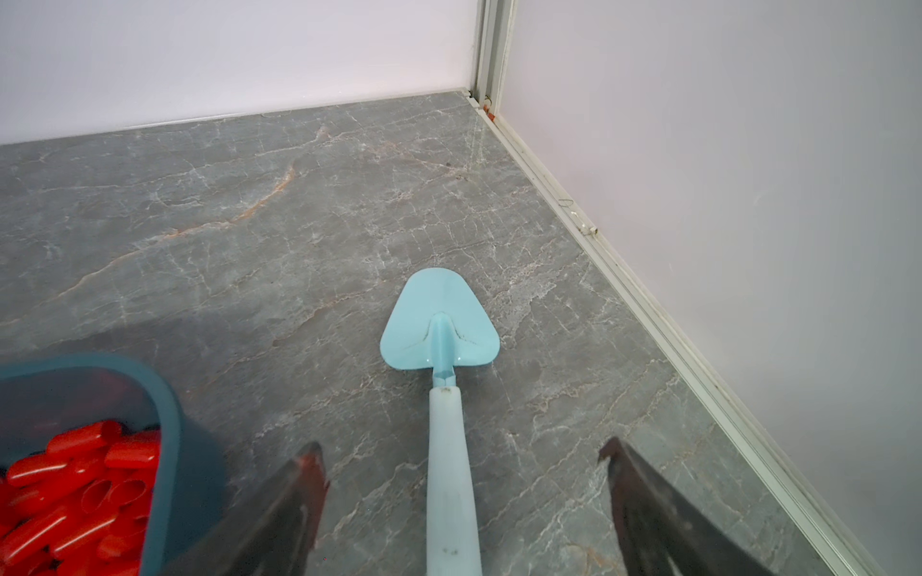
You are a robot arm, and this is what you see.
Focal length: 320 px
**Estimate how much forward motion is left before the fingertips draw level with the pale blue trowel.
A. 18.9 cm
B. 36.5 cm
C. 70.6 cm
D. 9.7 cm**
D

**Left/right offset of the pale blue trowel with respect to the end effector?**
Left: 1.5 cm.

